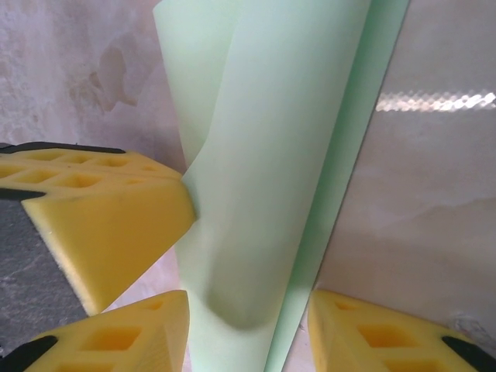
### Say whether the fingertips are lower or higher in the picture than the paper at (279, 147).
lower

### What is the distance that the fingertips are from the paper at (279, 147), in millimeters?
50 millimeters

